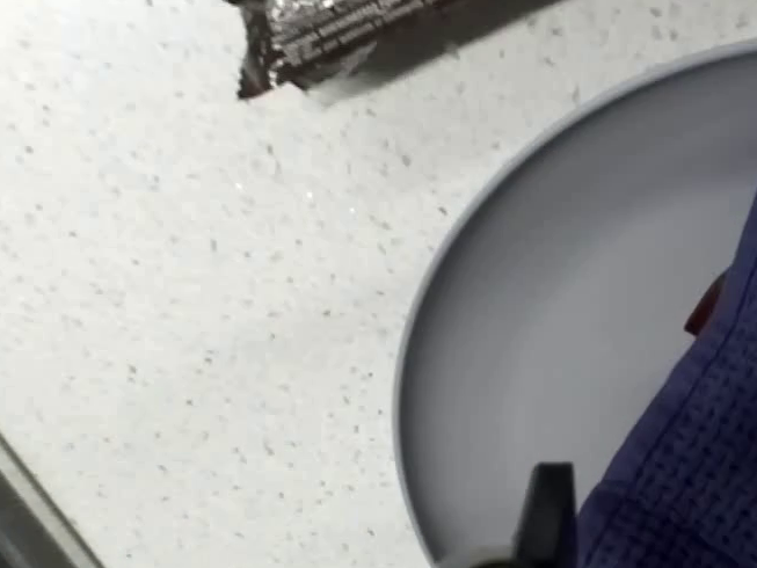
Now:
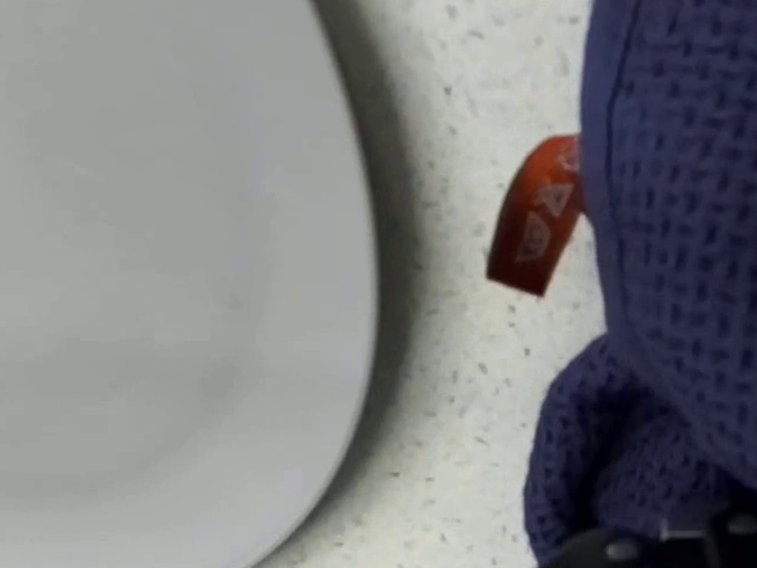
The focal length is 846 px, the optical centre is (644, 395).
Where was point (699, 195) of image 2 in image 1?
moved
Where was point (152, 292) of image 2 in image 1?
out of view
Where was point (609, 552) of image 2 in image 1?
on the gripper
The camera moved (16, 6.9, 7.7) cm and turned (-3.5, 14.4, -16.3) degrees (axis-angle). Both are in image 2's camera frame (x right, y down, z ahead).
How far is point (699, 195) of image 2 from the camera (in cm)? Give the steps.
Same point in image 1: it moved, so can't triangulate
Depth by eye ~ 13.0 cm
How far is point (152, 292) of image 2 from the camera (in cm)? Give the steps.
Same point in image 1: out of view, so can't triangulate
Depth by eye ~ 20.4 cm
